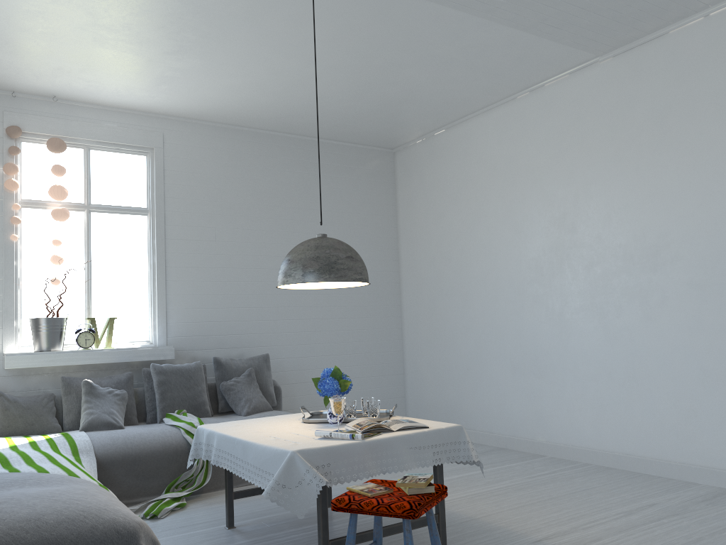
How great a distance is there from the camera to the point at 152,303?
6.52 m

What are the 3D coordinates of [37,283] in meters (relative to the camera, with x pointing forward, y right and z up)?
(6.01, -3.11, 0.00)

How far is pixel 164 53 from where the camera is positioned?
527 cm

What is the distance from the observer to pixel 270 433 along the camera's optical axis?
3.70 m

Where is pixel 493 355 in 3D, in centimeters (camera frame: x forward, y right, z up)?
(682, 141, -78)

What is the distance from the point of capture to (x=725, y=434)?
476cm

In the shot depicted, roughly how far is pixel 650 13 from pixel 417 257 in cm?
384

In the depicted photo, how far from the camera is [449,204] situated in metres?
7.44

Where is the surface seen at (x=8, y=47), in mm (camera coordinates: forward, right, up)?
(5049, -2844, 1899)

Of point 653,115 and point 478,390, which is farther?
point 478,390

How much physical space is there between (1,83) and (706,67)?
6034mm

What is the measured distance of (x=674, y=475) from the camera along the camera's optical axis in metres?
5.07

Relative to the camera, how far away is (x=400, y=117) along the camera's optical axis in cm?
710

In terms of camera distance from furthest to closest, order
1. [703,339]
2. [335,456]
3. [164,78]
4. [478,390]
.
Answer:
1. [478,390]
2. [164,78]
3. [703,339]
4. [335,456]

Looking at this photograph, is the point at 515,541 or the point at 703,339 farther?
the point at 703,339

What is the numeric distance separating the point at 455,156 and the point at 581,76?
5.94ft

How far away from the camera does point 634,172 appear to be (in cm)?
541

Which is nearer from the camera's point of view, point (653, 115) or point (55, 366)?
point (653, 115)

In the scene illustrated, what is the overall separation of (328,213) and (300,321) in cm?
140

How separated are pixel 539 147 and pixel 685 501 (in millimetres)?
3479

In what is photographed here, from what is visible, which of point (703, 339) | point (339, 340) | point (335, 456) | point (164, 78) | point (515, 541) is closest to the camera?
point (335, 456)

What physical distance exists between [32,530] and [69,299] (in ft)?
12.5

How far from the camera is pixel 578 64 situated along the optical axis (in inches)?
230
